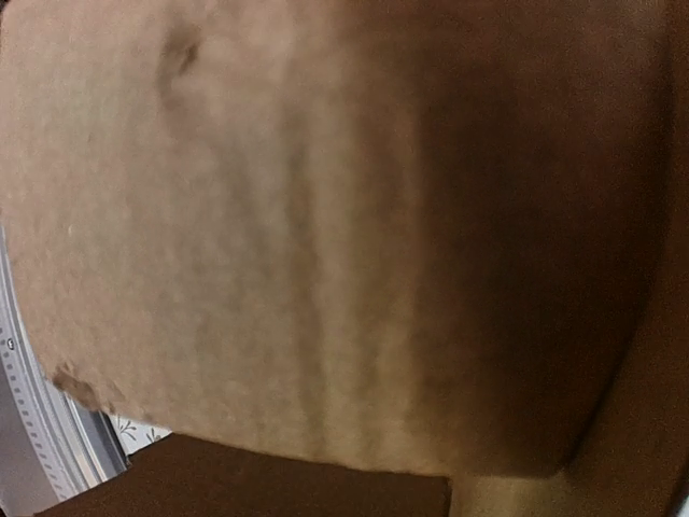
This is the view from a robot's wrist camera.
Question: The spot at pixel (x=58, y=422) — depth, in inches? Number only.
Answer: 8.1

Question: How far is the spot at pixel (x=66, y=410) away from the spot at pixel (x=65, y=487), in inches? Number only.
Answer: 4.2

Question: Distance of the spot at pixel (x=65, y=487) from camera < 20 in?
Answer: yes

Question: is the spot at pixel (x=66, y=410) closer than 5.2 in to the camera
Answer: no

